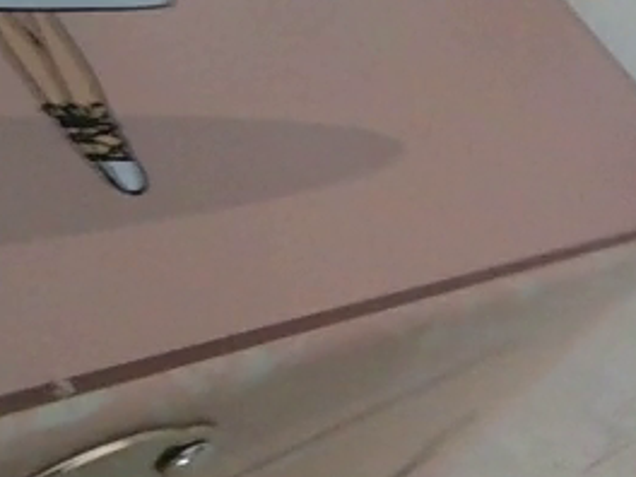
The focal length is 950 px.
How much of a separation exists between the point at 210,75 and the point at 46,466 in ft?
0.15

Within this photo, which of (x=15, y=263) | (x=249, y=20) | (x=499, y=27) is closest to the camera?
(x=15, y=263)

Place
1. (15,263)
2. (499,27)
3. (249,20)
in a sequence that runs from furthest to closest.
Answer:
(499,27)
(249,20)
(15,263)

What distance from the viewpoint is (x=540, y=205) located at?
11.7 centimetres

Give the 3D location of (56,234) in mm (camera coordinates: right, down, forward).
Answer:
(-20, 0, 77)

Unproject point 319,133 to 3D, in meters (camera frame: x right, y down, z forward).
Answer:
(0.000, -0.011, 0.104)

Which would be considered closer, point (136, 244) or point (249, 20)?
point (136, 244)

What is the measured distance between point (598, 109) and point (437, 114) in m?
0.04

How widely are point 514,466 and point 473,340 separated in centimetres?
11.1

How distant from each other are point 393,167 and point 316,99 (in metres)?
0.01

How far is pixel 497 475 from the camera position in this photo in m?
0.21

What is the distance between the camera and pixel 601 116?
0.14 meters

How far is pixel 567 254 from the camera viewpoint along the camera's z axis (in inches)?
4.47

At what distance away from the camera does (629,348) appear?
0.27 metres

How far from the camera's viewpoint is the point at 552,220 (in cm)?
11.6

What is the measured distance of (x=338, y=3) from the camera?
0.408 ft

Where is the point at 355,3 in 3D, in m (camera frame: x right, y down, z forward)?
(0.005, -0.030, 0.126)

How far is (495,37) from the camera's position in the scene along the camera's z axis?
0.460 ft

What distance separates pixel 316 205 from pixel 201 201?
0.042ft

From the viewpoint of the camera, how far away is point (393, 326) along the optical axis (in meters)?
0.09

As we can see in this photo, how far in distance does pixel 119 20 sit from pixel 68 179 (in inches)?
0.97
